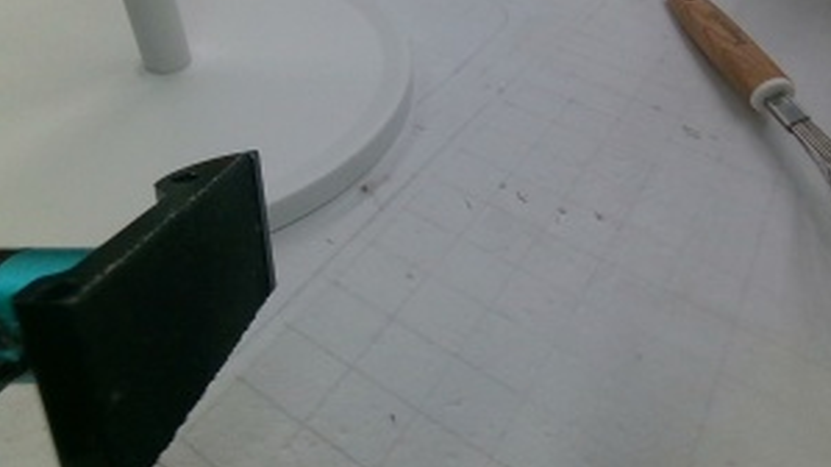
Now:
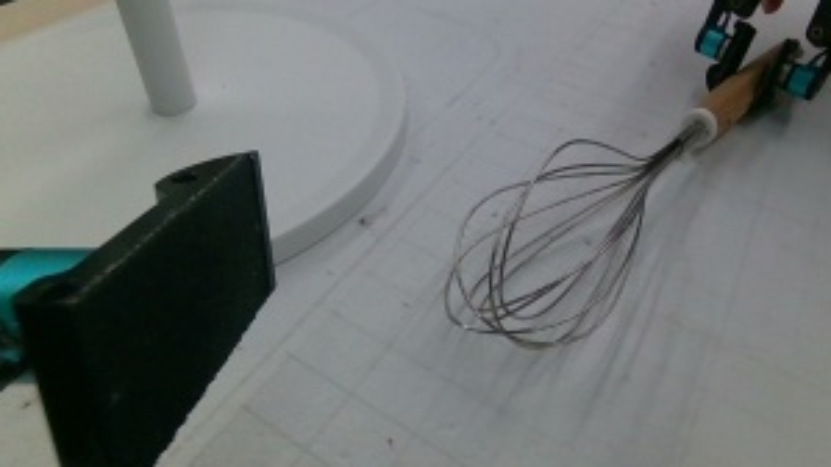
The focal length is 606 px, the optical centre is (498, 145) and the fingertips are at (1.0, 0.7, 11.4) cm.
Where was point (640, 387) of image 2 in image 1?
[653, 367]
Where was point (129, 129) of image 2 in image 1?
[119, 86]
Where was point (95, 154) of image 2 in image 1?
[85, 111]
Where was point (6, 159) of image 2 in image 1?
out of view
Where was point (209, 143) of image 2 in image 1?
[205, 103]
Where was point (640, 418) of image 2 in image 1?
[654, 399]
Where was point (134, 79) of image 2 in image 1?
[126, 35]
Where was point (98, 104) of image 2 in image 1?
[87, 59]
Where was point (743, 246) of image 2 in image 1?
[759, 225]
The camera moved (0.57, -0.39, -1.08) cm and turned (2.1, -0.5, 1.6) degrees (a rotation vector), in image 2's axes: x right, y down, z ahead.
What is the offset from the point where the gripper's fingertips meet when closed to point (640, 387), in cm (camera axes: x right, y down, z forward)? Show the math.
Match in image 1: (653, 367)
Lens distortion: small
With the camera's turn undone = (653, 367) rotated by (-2.1, 0.5, -1.6) degrees = (667, 389)
Disparity in x = 667 − 640 = 27 px
Pixels from centre = 667 − 498 = 169 px
Depth = (focal length × move right − pixels from centre × move ahead) ÷ disparity = (606 × 0.57 − 169 × (-1.08)) ÷ 27 = (345.42 − (-182.52)) ÷ 27 = 527.94 ÷ 27 = 19.6 cm
Right of the camera = (x − centre x) × depth ÷ focal length = (640 − 498) × 19.6 ÷ 606 = 4.6 cm
Down from the camera = (y − centre y) × depth ÷ focal length = (387 − 145) × 19.6 ÷ 606 = 7.8 cm
Offset = (right, down, depth) − fingertips = (4.6, 7.8, 19.6) − (1.0, 0.7, 11.4) = (3.6, 7.1, 8.2) cm
Would the fingertips close on that exact spot? no
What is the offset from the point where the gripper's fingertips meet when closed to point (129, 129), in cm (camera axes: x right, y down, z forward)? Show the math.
Match in image 1: (119, 86)
Lens distortion: small
With the camera's turn undone = (119, 86) rotated by (-2.1, 0.5, -1.6) degrees = (126, 119)
Disparity in y = 119 − 129 = -10 px
Pixels from centre = 119 − 145 = -26 px
Depth = (focal length × move down − pixels from centre × move ahead) ÷ disparity = (606 × (-0.39) − (-26) × (-1.08)) ÷ (-10) = (-236.34 − 28.08) ÷ (-10) = -264.42 ÷ (-10) = 26.4 cm
Right of the camera = (x − centre x) × depth ÷ focal length = (129 − 498) × 26.4 ÷ 606 = -16.1 cm
Down from the camera = (y − centre y) × depth ÷ focal length = (129 − 145) × 26.4 ÷ 606 = -0.7 cm
Offset = (right, down, depth) − fingertips = (-16.1, -0.7, 26.4) − (1.0, 0.7, 11.4) = (-17.1, -1.4, 15.0) cm
Would the fingertips close on that exact spot? no
